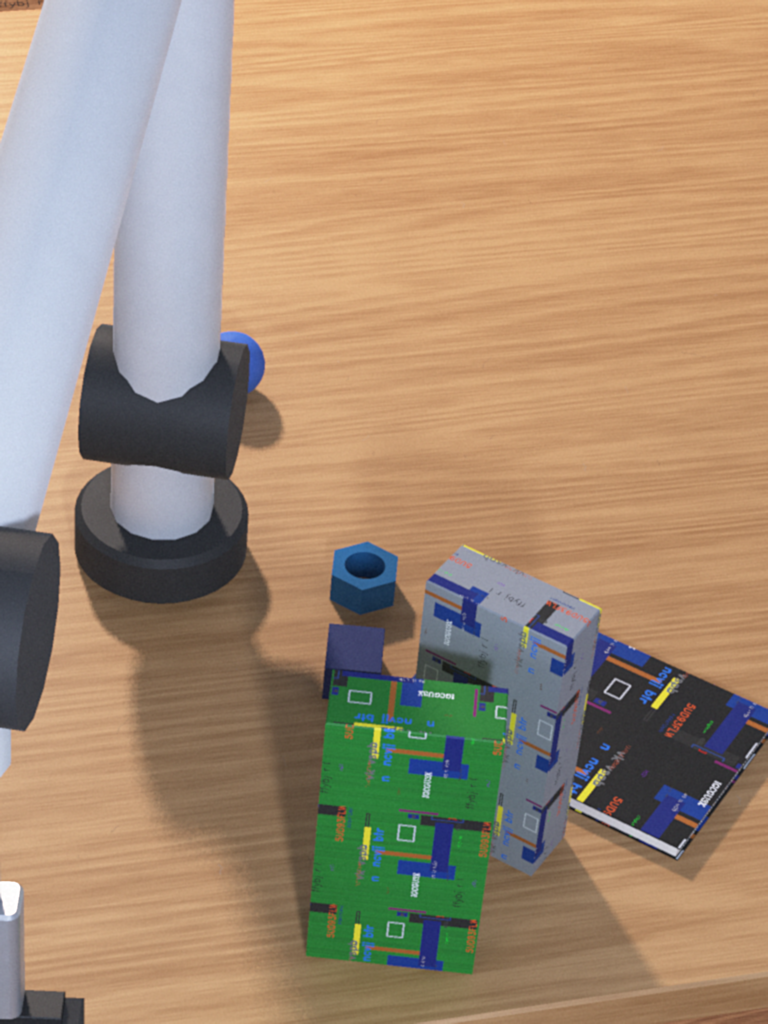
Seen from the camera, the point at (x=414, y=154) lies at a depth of 6.9 ft.
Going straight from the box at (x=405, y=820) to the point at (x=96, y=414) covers 1.1 ft.
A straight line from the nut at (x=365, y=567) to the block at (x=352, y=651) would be 0.3 ft long.
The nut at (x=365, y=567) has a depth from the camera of 5.7 ft.
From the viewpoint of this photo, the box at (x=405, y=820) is 4.7 ft away.
